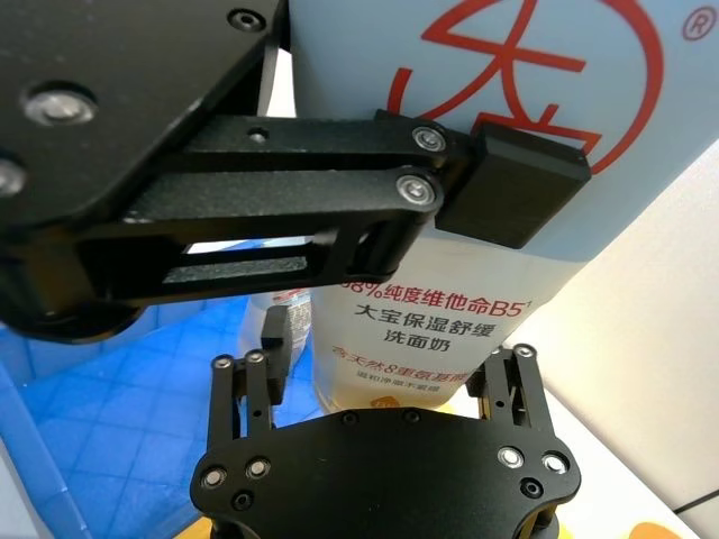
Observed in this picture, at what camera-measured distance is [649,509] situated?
0.417 meters

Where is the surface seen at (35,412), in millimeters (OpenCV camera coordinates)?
(-233, 103, 312)

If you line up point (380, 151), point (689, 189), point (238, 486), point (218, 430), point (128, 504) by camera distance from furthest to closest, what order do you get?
point (689, 189) → point (128, 504) → point (218, 430) → point (238, 486) → point (380, 151)

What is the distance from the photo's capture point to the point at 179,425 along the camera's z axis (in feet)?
1.106

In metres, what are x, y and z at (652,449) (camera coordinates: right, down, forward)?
(0.294, 0.184, 0.442)

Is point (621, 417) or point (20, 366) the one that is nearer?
point (20, 366)

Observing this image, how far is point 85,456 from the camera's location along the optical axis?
0.301 metres

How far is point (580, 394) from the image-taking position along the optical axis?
48.7 cm

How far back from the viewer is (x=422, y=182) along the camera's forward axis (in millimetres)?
75

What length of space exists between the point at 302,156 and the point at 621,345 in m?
0.462

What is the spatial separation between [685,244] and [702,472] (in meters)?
0.219

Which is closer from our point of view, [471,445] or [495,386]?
[471,445]

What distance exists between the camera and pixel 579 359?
47.7 centimetres

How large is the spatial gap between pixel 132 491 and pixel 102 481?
0.020m

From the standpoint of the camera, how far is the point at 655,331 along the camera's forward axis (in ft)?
1.342

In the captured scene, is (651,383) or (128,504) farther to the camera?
(651,383)

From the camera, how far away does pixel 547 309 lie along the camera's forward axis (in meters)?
0.489

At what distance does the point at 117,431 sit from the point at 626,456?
48.3 cm

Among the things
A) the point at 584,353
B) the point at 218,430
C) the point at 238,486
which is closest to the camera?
the point at 238,486

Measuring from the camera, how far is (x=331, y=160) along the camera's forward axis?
0.241ft

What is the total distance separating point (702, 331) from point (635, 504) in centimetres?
17.8

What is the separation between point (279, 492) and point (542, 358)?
474 mm

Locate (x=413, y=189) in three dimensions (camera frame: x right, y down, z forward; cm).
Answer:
(0.9, -1.3, 7.4)
